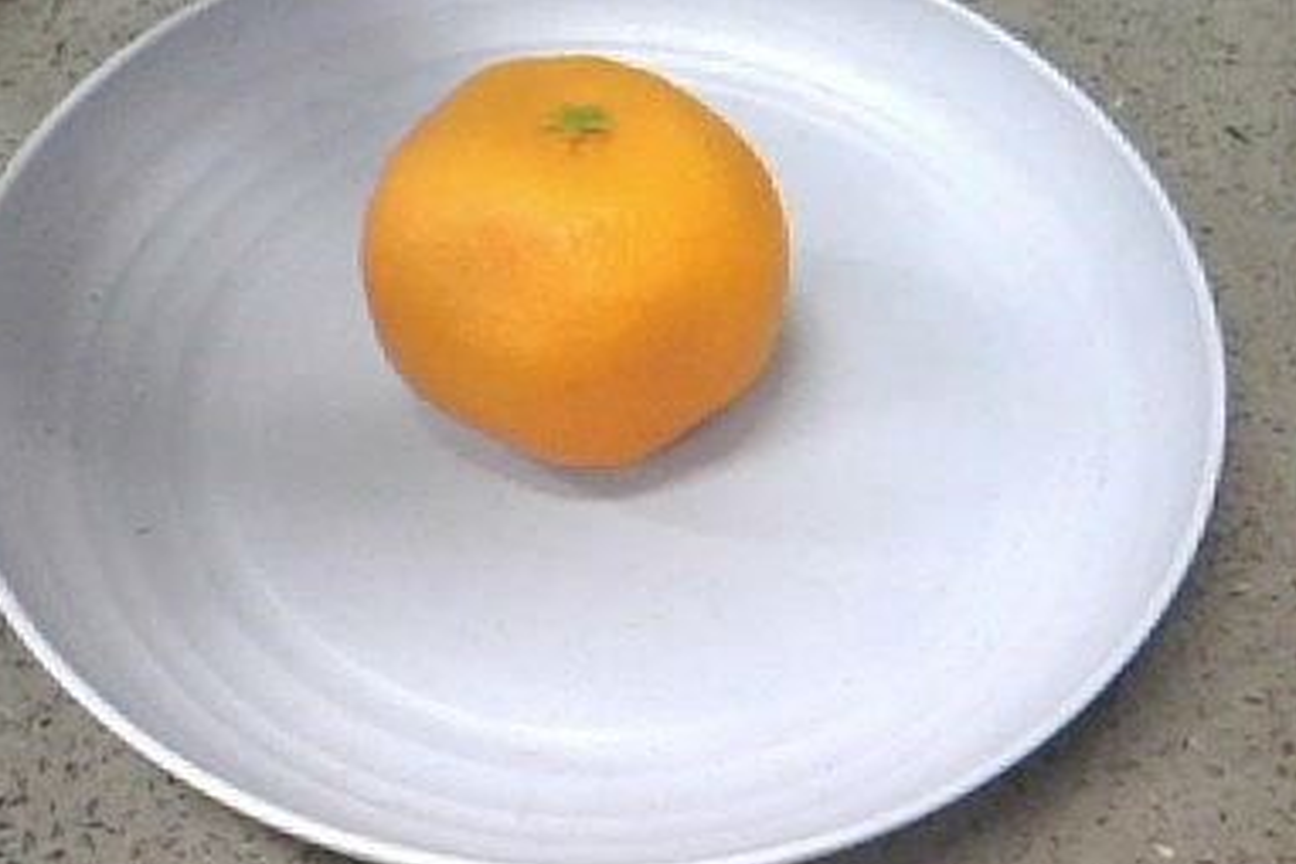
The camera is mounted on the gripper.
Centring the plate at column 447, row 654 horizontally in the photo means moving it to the right.
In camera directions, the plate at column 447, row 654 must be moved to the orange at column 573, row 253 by 2.4cm right, 6.6cm up and 2.0cm back.
